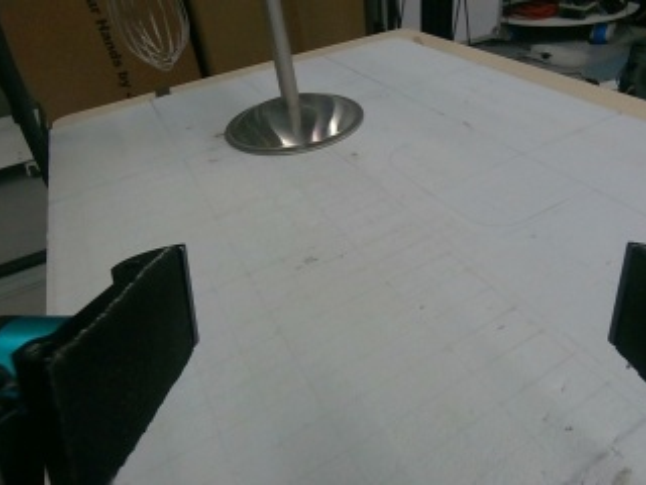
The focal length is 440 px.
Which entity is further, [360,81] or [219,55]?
[219,55]

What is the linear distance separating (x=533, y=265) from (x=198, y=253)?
0.733 ft

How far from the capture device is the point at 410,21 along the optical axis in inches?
59.99

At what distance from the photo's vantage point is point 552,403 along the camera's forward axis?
19.1 centimetres

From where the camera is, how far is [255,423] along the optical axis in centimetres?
20.7

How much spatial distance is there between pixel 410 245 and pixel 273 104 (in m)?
0.288

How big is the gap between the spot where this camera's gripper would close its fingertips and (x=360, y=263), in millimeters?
172

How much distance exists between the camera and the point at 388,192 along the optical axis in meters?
0.343

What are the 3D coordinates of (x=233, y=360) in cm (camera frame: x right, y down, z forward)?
(-4.7, 6.3, 23.8)

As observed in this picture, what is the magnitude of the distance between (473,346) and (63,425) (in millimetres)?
201

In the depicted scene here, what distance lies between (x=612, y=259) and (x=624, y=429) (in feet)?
0.374

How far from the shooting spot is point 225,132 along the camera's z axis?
0.473 meters

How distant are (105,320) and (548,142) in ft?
1.297

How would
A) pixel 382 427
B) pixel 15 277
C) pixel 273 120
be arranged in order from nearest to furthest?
pixel 382 427, pixel 273 120, pixel 15 277

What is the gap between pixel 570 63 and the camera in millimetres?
2463

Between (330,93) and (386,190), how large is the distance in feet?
0.772

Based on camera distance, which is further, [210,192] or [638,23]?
[638,23]

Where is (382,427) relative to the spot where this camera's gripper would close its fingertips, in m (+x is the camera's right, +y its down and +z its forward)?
(0.010, 0.077, 0.084)

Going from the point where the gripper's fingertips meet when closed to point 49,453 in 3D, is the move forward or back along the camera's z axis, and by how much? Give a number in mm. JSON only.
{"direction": "back", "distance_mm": 56}

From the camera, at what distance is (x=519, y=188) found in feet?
1.062

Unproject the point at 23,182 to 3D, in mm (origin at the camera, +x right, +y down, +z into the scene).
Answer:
(-1396, -279, 2144)

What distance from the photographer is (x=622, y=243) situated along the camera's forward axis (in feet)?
0.861

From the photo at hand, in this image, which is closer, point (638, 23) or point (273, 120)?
point (273, 120)

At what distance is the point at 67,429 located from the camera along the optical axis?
5.6 cm

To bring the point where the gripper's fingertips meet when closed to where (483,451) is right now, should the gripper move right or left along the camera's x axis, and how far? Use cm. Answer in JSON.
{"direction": "right", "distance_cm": 5.1}

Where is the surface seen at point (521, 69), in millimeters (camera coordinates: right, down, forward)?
(243, -211, 517)

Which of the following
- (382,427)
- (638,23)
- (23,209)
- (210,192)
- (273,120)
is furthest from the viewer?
(638,23)
